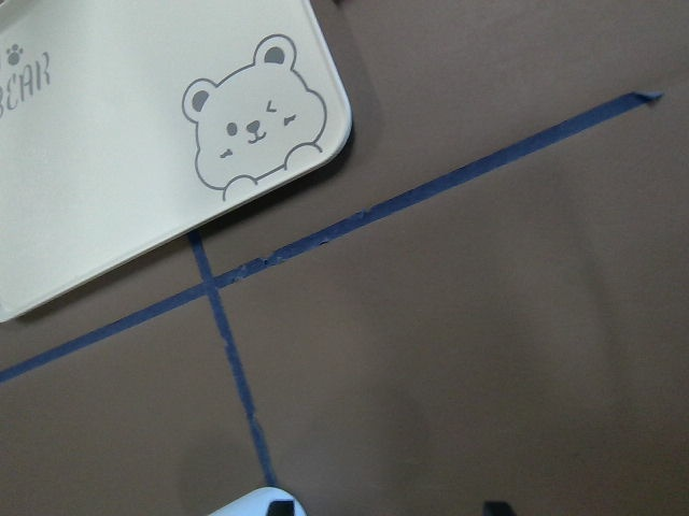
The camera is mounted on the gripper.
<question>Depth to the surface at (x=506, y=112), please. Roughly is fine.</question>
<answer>32 centimeters.</answer>
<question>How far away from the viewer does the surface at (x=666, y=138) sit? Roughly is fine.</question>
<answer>29 centimeters.</answer>
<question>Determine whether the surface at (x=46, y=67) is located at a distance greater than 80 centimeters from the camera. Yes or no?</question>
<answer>No.</answer>
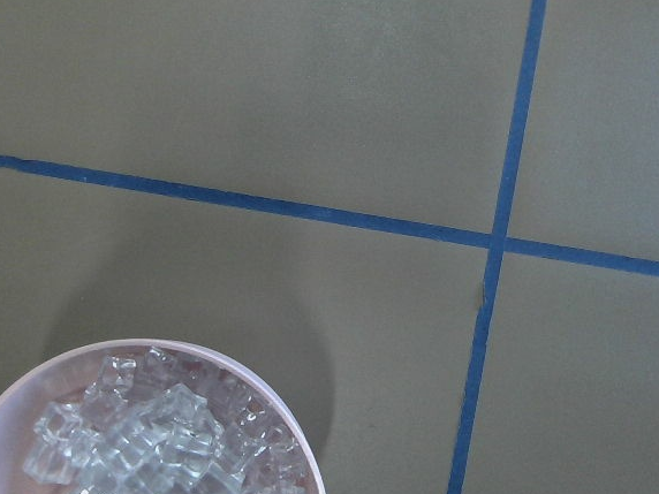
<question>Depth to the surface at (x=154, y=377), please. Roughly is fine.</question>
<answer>33 centimeters.</answer>
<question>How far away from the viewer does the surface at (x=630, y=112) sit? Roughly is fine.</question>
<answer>37 centimeters.</answer>
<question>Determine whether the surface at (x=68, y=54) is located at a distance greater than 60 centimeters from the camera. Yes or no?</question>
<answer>No.</answer>
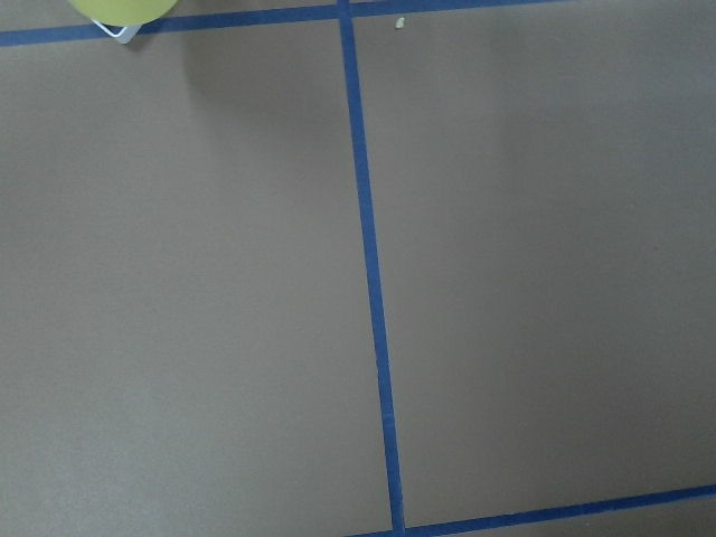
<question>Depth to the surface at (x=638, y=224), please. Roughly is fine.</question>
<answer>40 centimeters.</answer>
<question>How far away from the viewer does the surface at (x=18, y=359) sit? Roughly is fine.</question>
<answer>37 centimeters.</answer>
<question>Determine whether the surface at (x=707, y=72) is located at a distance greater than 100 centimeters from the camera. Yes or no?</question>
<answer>No.</answer>
